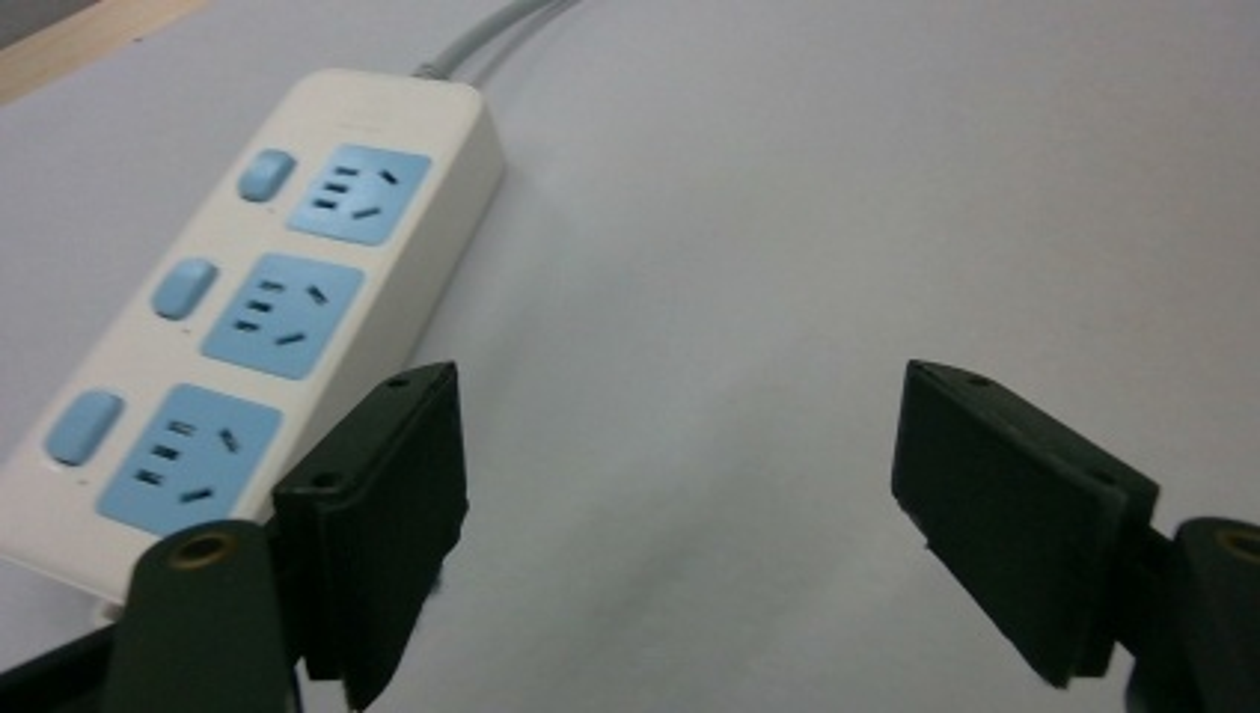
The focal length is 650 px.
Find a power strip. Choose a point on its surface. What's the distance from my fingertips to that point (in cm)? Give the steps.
Where the fingertips would meet: pixel (685, 399), depth ≈ 11.4 cm
Power strip: pixel (274, 319), depth ≈ 16.7 cm
Forward = object depth - fingertip depth = 16.7 - 11.4 = 5.3 cm
Right of the fingertips ≈ -10.2 cm
Down from the fingertips ≈ -1.7 cm
Distance = √(forward² + right² + down²) = √(5.3² + (-10.2)² + (-1.7)²) = 11.6 cm
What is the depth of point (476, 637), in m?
0.153
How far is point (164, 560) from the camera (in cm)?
6.4
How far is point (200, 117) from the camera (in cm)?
26.0
